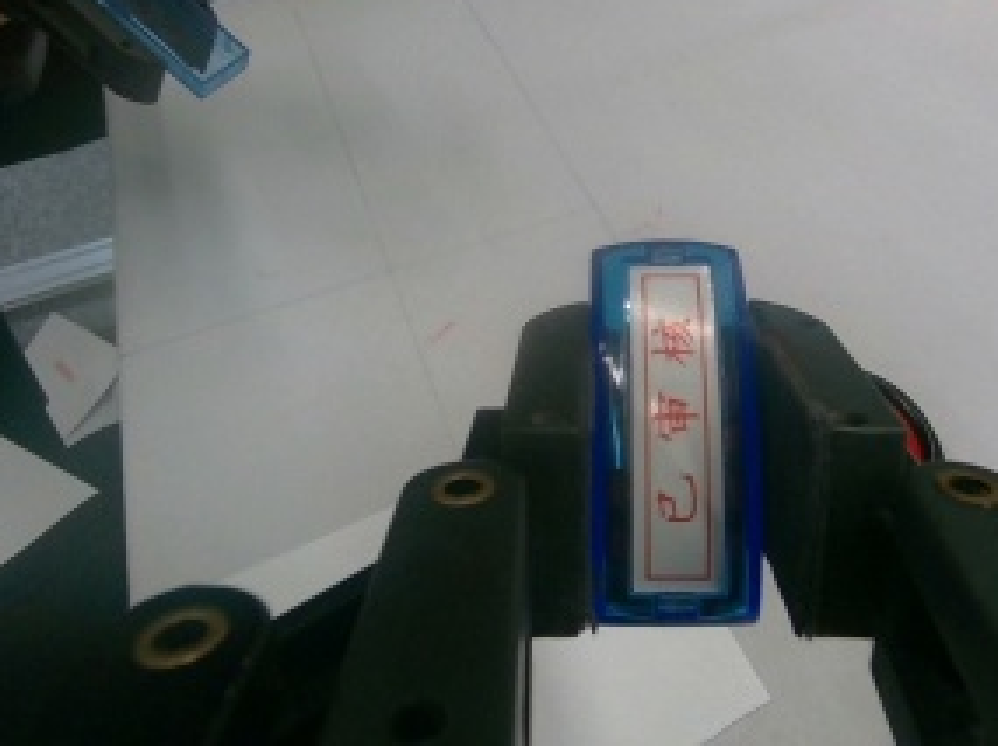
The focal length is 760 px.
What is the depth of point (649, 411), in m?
0.087
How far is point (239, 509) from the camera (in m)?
0.251
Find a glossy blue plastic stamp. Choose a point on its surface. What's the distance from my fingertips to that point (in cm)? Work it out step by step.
Where the fingertips would meet: pixel (661, 369), depth ≈ 11.2 cm
Glossy blue plastic stamp: pixel (677, 471), depth ≈ 8.5 cm
Forward = object depth − fingertip depth = 8.5 − 11.2 = -2.7 cm
Right of the fingertips ≈ 0.0 cm
Down from the fingertips ≈ 1.0 cm
Distance = √(forward² + right² + down²) = √((-2.7)² + 0.0² + 1.0²) = 2.9 cm
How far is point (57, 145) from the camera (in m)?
1.261
